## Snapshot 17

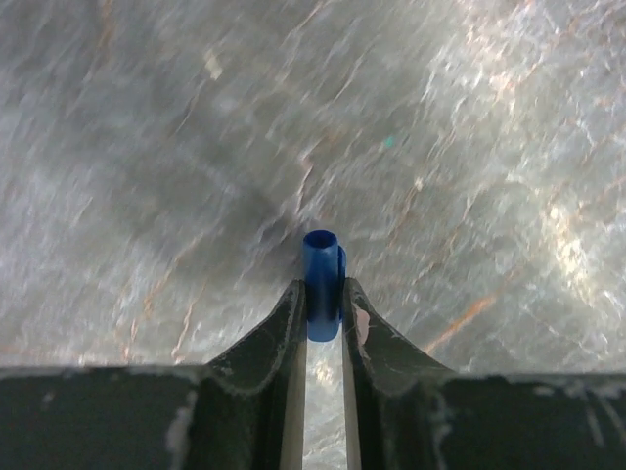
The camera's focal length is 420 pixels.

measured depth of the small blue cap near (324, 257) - 12.9cm
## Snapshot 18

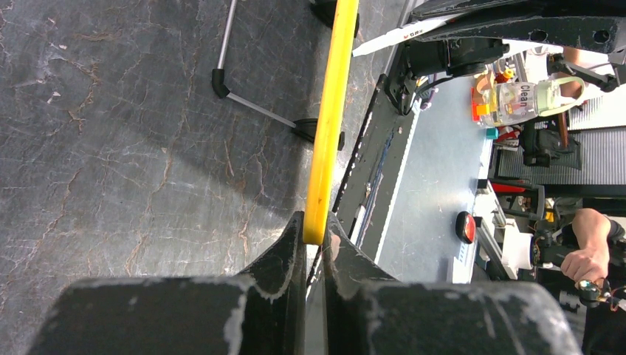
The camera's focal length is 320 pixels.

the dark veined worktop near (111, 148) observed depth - 22.5cm
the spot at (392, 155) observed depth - 51.8cm
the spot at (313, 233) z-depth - 10.9cm
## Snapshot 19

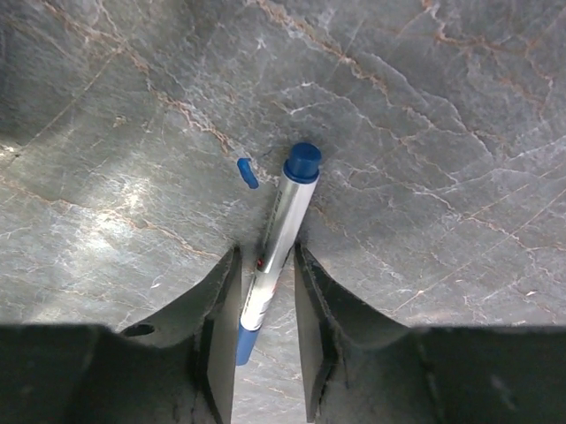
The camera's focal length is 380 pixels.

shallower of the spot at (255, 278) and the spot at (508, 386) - The spot at (508, 386)
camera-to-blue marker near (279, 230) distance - 12.8cm
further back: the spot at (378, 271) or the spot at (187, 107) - The spot at (378, 271)
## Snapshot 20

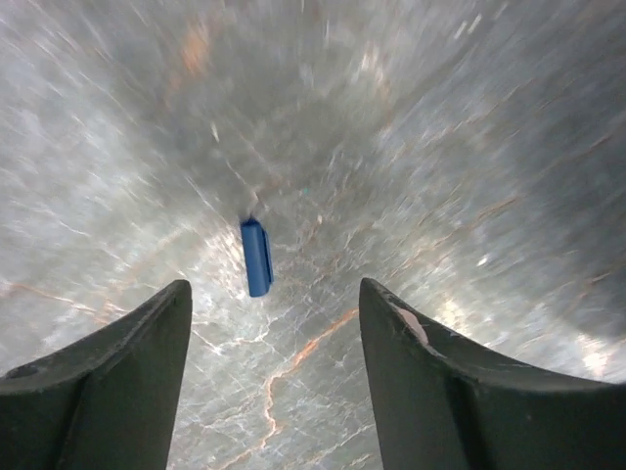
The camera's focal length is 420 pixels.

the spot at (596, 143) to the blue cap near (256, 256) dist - 20.0cm
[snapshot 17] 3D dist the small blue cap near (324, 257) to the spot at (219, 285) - 4.5cm
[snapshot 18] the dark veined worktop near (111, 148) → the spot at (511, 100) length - 93.0cm
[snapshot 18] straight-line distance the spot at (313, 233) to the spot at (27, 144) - 19.8cm
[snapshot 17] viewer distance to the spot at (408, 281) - 15.9cm
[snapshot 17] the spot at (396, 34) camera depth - 11.4cm
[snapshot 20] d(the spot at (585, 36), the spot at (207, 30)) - 18.8cm
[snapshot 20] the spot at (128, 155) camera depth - 19.8cm
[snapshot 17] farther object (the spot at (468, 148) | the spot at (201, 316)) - The spot at (201, 316)
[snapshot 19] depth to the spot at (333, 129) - 10.8cm
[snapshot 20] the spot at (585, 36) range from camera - 22.4cm
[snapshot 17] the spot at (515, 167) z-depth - 13.8cm
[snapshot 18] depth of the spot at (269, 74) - 33.2cm
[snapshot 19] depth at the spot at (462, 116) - 10.6cm
